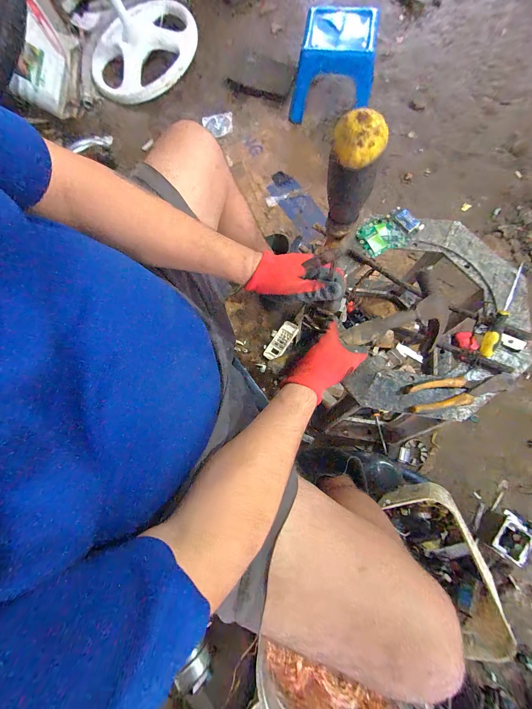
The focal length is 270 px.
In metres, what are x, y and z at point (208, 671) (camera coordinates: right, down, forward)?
(-0.127, 0.701, 0.590)

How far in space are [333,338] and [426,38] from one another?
1.628 metres

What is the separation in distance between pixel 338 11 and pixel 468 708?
1.896 m

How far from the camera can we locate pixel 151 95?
1081mm

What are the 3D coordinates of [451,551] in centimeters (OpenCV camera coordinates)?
(43.8, 46.6, 63.2)

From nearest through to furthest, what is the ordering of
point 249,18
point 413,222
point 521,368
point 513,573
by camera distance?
point 521,368
point 413,222
point 513,573
point 249,18

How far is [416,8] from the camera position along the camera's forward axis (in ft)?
3.724

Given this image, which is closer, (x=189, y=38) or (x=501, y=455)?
(x=501, y=455)

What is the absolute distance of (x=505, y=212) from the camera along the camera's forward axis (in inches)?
40.85

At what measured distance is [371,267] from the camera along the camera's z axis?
0.518 meters

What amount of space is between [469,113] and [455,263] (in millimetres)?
1088

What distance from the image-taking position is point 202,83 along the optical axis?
1166mm

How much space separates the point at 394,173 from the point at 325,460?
3.464 feet

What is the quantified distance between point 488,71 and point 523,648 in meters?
1.933

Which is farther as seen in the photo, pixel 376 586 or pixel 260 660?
pixel 260 660

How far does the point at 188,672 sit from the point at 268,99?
5.740 ft

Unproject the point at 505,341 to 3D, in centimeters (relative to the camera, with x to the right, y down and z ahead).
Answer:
(41.1, -2.3, 46.0)

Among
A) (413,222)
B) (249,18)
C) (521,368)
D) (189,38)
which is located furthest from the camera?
(249,18)

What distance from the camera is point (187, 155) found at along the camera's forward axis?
0.449 m

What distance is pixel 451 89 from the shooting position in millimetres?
1120

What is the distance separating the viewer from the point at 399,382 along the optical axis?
464 millimetres

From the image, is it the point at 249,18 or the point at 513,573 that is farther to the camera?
the point at 249,18

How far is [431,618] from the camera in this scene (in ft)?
0.846
